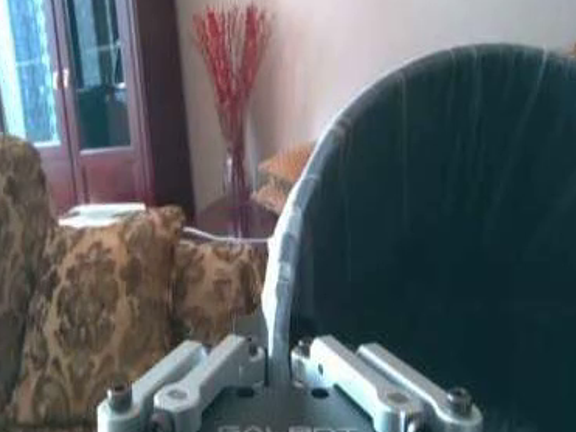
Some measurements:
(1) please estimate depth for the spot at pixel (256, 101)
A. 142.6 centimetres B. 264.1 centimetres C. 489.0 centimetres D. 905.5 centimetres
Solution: B
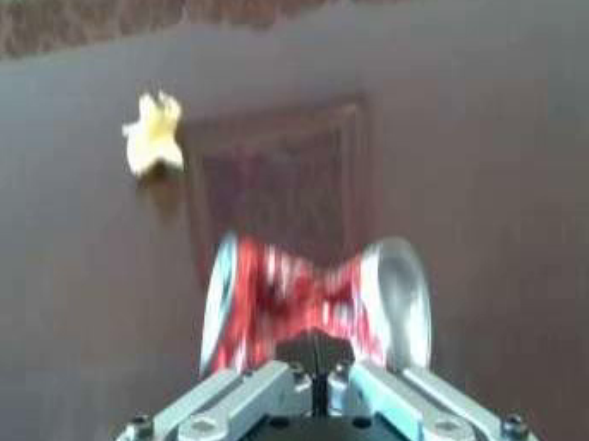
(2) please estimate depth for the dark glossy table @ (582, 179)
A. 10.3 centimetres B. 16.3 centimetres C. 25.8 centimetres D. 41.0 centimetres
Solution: D
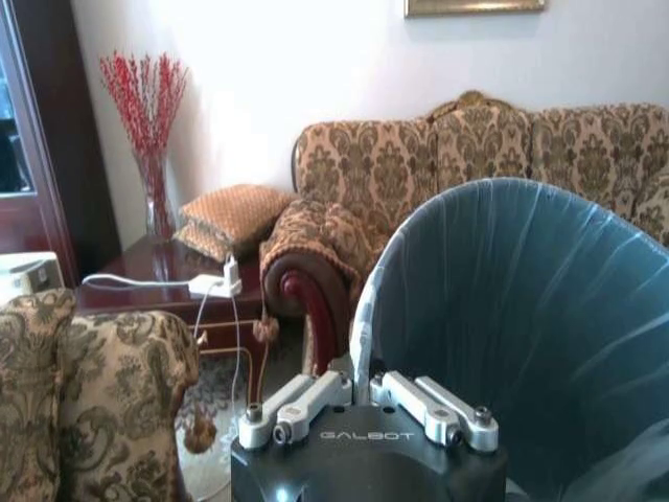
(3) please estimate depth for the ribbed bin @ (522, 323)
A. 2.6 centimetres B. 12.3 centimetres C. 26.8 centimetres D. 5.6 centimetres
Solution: C
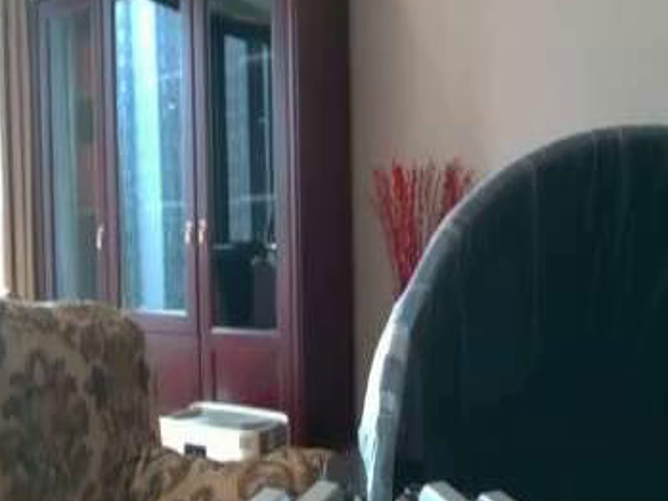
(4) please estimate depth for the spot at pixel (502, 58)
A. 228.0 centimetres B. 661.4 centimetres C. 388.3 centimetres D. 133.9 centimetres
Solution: A
